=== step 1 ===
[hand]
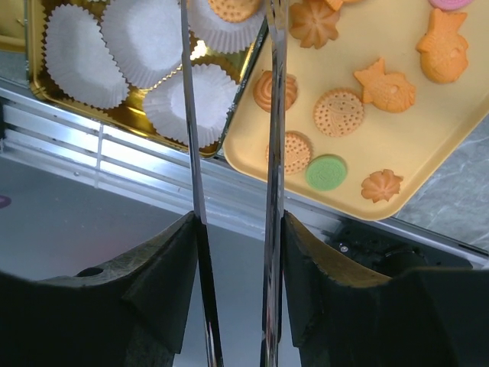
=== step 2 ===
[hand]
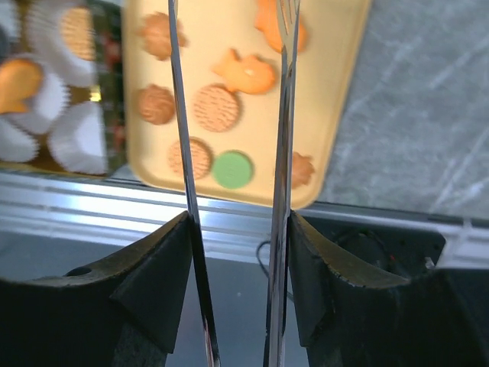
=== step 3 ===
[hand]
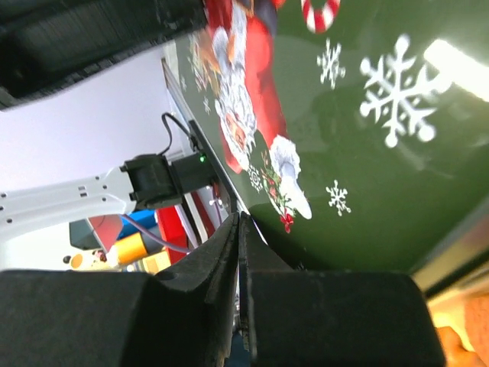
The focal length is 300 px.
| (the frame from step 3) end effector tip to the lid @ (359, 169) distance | 3.7 inches |
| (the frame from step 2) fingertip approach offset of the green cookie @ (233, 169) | 5.8 inches |
